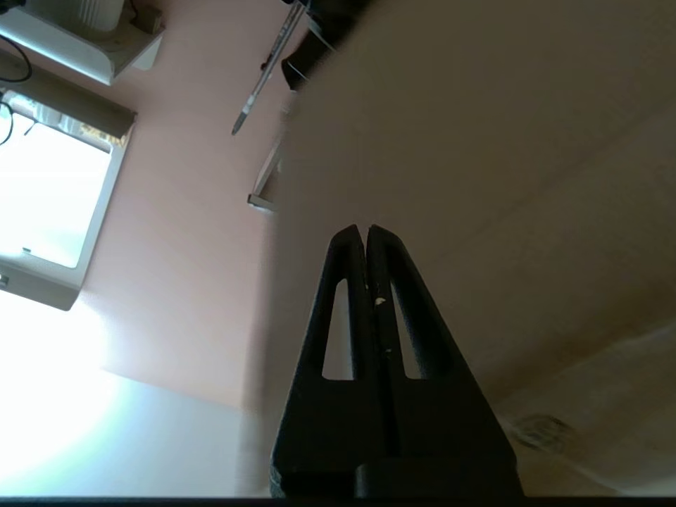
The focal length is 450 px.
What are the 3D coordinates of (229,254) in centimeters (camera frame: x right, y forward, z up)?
(-39.0, 162.9, -0.4)

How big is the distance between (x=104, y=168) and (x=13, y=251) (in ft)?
1.615

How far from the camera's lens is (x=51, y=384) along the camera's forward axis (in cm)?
176.2

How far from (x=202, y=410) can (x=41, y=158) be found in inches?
49.32

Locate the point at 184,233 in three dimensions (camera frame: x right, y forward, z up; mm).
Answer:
(-536, 1568, 70)

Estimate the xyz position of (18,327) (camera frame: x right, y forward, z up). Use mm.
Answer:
(-1234, 1706, -287)

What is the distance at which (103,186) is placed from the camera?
1.442m

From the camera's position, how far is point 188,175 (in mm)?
1455

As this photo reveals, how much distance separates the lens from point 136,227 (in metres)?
1.542

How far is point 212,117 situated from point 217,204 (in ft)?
0.968

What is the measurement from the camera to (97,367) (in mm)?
1865

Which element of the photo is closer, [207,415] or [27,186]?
[27,186]

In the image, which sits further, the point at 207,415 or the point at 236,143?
the point at 207,415

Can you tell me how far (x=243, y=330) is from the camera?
6.010ft

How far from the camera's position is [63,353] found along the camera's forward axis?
179.6 centimetres

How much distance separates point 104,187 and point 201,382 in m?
0.945

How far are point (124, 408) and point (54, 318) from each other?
0.476 m

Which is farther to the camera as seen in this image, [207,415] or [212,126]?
[207,415]

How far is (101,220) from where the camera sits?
1510 millimetres

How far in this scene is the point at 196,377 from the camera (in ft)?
6.374

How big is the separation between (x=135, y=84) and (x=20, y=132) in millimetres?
400
